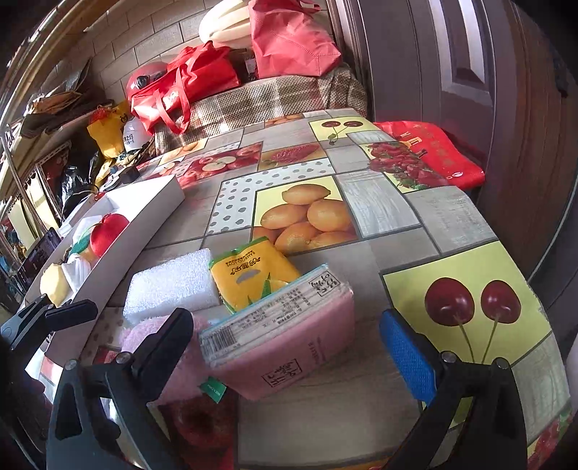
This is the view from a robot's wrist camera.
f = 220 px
**So how far away from us is the spot at pixel (214, 337) in this picture?**
8.9 cm

**depth check: the spot at pixel (251, 258) beyond the spot at pixel (237, 74)?**
no

**I'd like to know which is nearer the camera: the spot at pixel (382, 184) or the spot at pixel (260, 57).**
the spot at pixel (382, 184)

**Tell me if the spot at pixel (289, 427) is farther away than the spot at pixel (201, 110).**
no

**what's the real distance the spot at pixel (251, 258) to the spot at pixel (260, 57)**
66.4 cm

